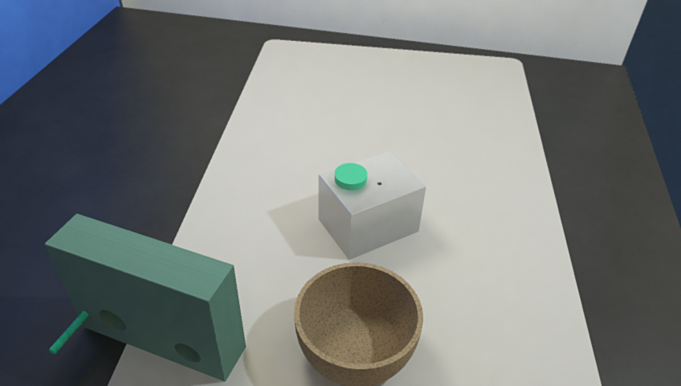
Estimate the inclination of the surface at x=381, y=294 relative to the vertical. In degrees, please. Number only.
16
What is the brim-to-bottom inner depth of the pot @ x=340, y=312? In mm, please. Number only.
48
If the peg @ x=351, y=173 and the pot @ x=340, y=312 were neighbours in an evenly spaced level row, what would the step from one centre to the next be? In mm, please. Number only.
156
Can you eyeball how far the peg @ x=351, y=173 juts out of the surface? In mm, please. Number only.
8
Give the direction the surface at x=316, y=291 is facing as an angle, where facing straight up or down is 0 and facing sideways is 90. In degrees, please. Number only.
85
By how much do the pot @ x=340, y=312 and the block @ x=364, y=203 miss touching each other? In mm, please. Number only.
48
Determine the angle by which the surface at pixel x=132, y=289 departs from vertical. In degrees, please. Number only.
0
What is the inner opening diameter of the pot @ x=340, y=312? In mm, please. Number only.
102
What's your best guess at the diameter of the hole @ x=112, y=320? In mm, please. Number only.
27
